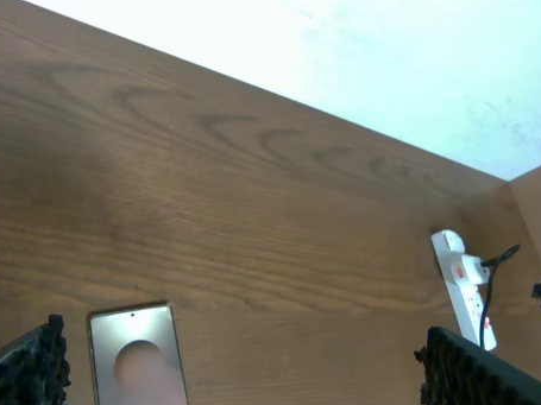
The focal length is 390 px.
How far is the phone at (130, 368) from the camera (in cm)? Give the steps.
Physical size ≈ 7.6 cm
Endpoints: (94, 373), (180, 363)
Size in pixels = √((180 − 94)² + (373 − 363)²) = 87 px
Depth = focal length × physical size ÷ size in pixels = 390 × 7.6 ÷ 87 = 34.1 cm
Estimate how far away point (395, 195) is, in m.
0.708
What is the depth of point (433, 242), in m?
0.701
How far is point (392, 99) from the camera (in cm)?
68.7
